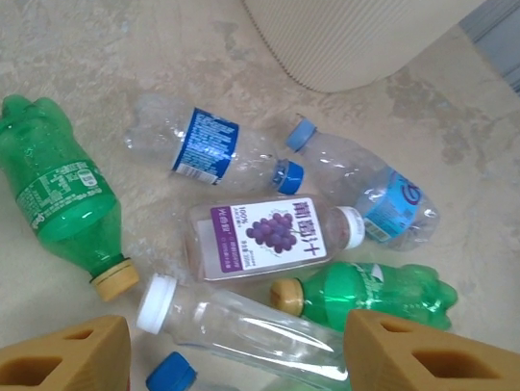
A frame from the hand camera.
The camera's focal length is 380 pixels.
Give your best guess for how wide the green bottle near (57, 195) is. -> about 57 millimetres
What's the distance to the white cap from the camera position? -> about 249 millimetres
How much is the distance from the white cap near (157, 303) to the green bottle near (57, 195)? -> about 97 millimetres
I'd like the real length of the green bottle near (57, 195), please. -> about 158 millimetres
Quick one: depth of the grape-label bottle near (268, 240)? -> about 303 millimetres
